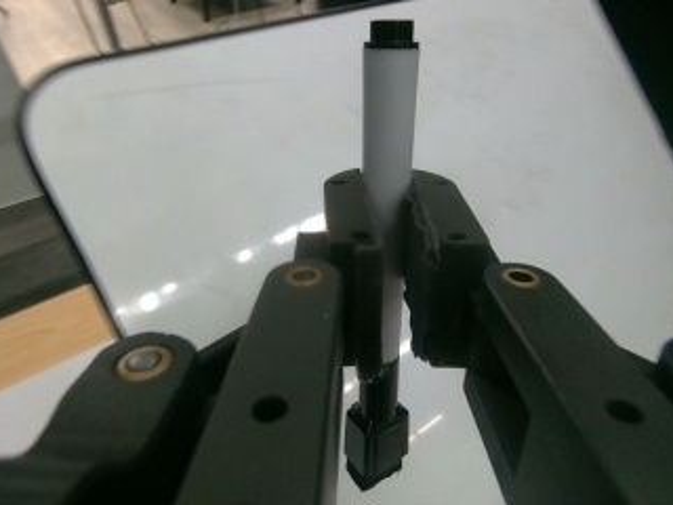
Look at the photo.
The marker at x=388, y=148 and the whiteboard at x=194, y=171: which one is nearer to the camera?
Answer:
the marker
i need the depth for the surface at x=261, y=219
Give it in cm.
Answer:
roughly 21.0 centimeters
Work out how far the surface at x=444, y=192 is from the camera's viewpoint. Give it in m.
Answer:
roughly 0.099 meters
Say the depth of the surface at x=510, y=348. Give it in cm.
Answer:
roughly 6.8 centimeters
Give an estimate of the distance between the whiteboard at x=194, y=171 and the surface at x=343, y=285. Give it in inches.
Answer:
roughly 5.6 inches
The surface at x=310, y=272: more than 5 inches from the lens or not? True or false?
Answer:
false
